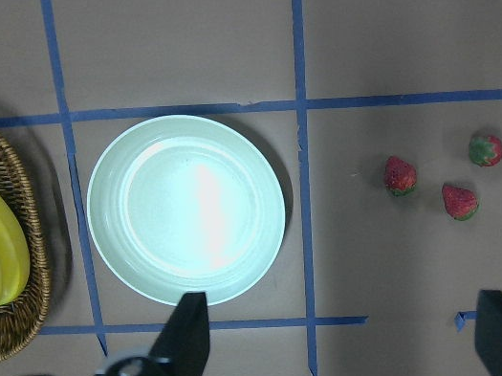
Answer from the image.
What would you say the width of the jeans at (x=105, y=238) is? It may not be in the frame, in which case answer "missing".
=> missing
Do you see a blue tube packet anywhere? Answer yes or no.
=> No.
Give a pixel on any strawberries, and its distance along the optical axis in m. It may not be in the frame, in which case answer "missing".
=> (x=460, y=201), 0.437 m
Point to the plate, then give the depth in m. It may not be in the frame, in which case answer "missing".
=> (x=186, y=207), 0.460 m
